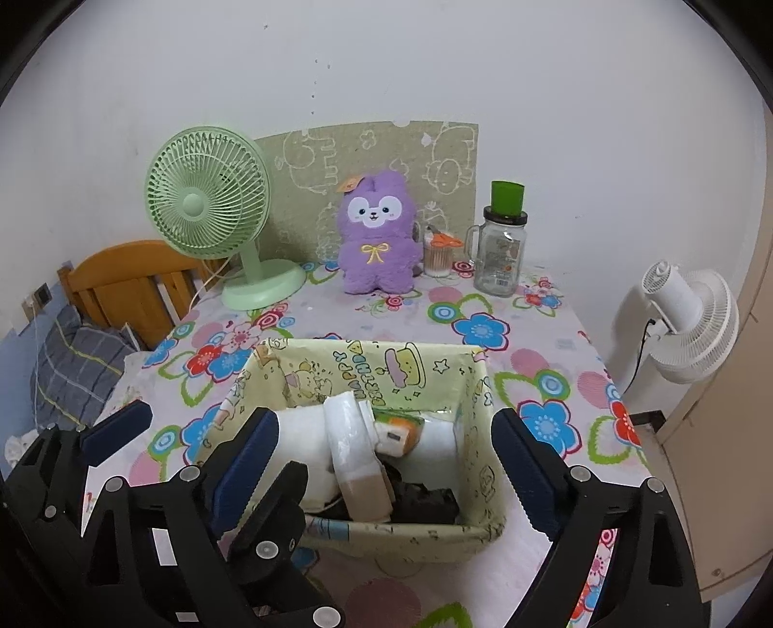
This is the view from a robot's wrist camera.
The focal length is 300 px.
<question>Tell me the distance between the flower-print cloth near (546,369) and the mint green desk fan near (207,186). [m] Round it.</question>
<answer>0.50</answer>
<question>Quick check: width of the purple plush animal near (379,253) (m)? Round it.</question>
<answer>0.12</answer>
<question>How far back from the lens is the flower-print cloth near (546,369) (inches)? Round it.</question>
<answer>13</answer>
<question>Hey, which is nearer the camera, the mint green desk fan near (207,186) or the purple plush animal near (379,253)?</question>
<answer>mint green desk fan</answer>
